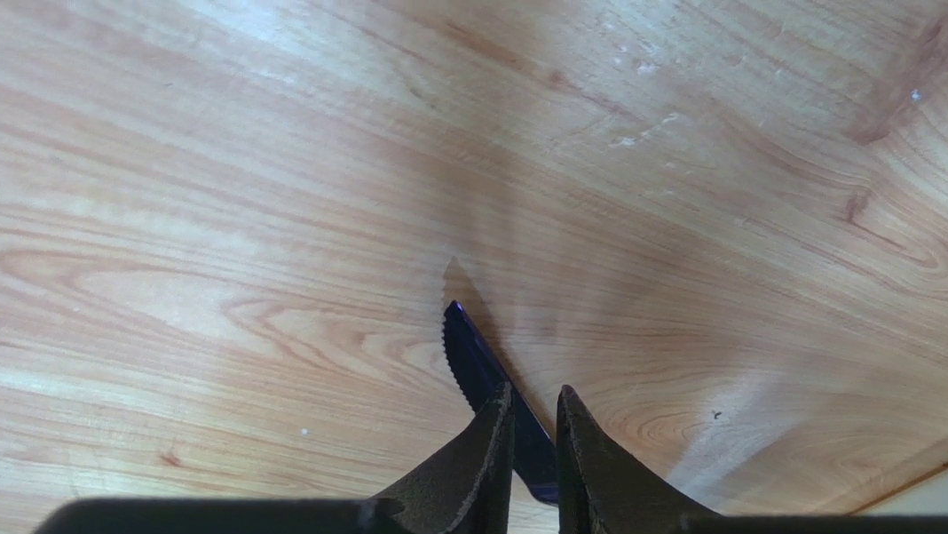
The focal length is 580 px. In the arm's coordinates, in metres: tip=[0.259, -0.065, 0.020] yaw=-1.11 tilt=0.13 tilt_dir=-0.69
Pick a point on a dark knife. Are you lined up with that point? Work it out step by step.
Dark knife: at (477, 370)
Going straight down, the gripper lands at: (529, 353)
Error right in the image ≈ -0.015 m
Error up in the image ≈ 0.002 m
Image right, in the arm's axes = (cos(yaw), sin(yaw)) = (cos(-1.11), sin(-1.11)) = (0.445, -0.896)
Image up, in the arm's axes = (-sin(yaw), cos(yaw)) = (0.896, 0.445)
Move = error right × image right + error up × image up = -0.015 × (0.445, -0.896) + 0.002 × (0.896, 0.445) = (-0.005, 0.014) m
Goal = tip + move = (0.259, -0.065) + (-0.005, 0.014) = (0.254, -0.051) m
Length of the move = √((-0.005)² + 0.014²) = 0.015 m
Lined up (within 0.02 m)? 0.015 < 0.02, so yes
